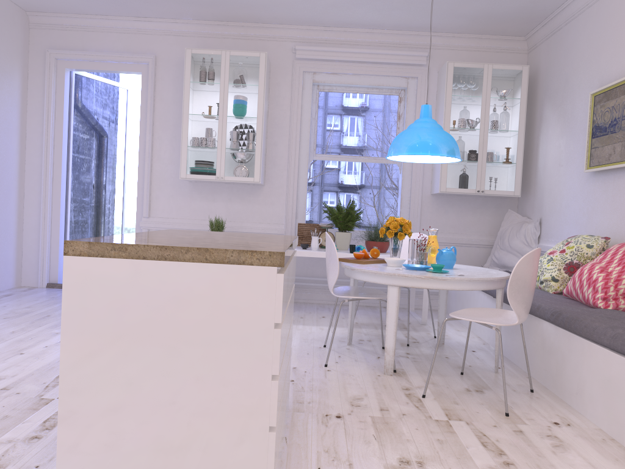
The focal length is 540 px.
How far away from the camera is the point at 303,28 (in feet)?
18.8

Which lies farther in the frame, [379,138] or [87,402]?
[379,138]

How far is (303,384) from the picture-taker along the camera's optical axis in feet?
9.97

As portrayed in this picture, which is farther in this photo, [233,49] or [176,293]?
[233,49]

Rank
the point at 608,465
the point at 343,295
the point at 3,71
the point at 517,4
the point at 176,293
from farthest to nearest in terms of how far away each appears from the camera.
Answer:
1. the point at 3,71
2. the point at 517,4
3. the point at 343,295
4. the point at 608,465
5. the point at 176,293

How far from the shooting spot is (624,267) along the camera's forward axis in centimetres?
321

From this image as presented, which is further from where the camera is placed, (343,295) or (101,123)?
(101,123)

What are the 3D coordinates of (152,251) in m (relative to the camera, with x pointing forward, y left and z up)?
(1.60, 0.47, -0.05)

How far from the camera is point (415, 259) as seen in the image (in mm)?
3925

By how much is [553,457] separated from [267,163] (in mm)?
4232

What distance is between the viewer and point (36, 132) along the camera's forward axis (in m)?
5.84

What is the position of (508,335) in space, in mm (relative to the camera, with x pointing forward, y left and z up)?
(3871, -1403, -722)

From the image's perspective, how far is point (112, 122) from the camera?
21.8 ft

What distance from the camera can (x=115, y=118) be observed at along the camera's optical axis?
6676 mm

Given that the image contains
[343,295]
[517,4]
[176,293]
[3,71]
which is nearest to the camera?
[176,293]

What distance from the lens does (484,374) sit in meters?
3.44

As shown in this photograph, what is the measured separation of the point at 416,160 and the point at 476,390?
1.95 m

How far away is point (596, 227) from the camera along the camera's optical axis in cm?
417

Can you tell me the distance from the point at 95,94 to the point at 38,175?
3.96ft

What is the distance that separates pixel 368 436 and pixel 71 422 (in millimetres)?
1267

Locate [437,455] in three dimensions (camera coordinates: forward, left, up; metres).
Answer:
(2.22, -0.51, -0.90)

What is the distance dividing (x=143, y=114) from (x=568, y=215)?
4.36 meters

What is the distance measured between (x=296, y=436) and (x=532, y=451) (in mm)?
1003
